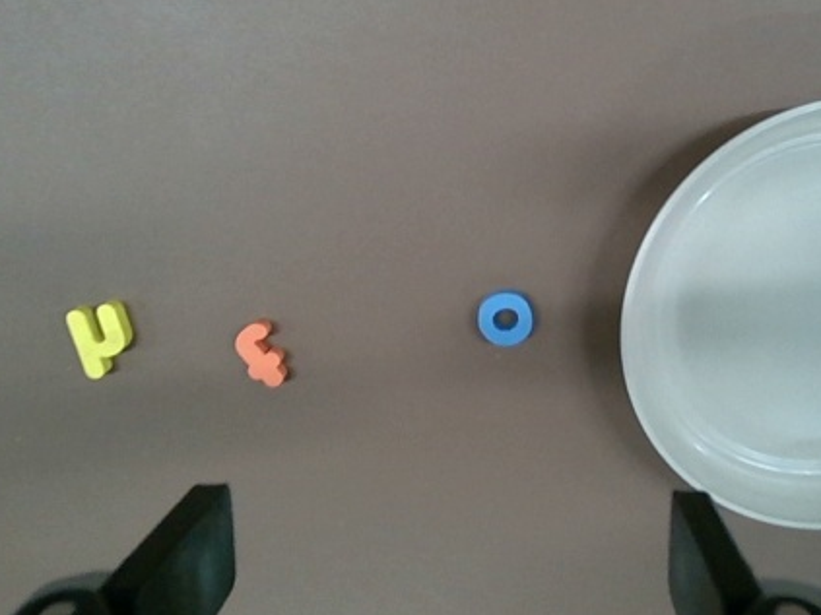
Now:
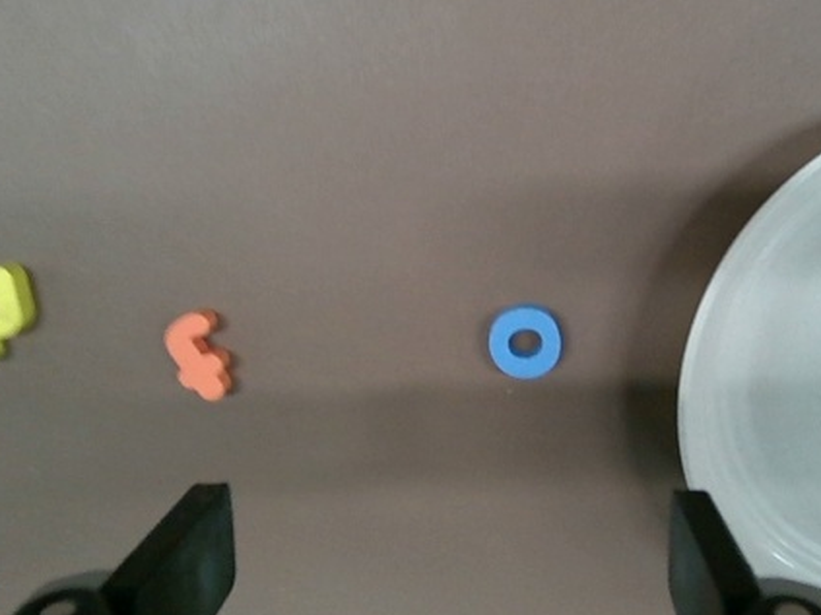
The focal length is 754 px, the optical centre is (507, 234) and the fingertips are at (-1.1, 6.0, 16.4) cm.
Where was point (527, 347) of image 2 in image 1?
[507, 322]
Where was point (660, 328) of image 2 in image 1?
[606, 295]
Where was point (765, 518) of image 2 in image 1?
[689, 419]
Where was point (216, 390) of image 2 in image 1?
[277, 379]
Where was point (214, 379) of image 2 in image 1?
[275, 371]
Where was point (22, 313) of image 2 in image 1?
[124, 336]
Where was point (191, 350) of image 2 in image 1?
[255, 351]
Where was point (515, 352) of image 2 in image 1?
[498, 326]
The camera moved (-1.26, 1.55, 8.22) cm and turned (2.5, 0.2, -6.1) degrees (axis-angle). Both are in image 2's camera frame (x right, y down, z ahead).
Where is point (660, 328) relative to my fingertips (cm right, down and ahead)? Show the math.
In image 1: (606, 295)
Lens distortion: small
Corrected for the turn = (606, 295) rotated by (-2.5, -0.2, 6.1) degrees = (595, 338)
Disparity in x = 595 - 660 = -65 px
Pixels from centre = 595 - 507 = 88 px
Depth = (focal length * move right - pixels from centre * move ahead) / disparity = (754 * (-1.26) - 88 * 8.22) / (-65) = (-950.04 - 723.36) / (-65) = -1673.4 / (-65) = 25.7 cm
Right of the camera = (x - centre x) * depth / focal length = (660 - 507) * 25.7 / 754 = 5.2 cm
Down from the camera = (y - centre y) * depth / focal length = (328 - 234) * 25.7 / 754 = 3.2 cm
From the fingertips = (right, down, depth) - fingertips = (5.2, 3.2, 25.7) - (-1.1, 6.0, 16.4) = (6.3, -2.8, 9.3) cm
Between the fingers? no
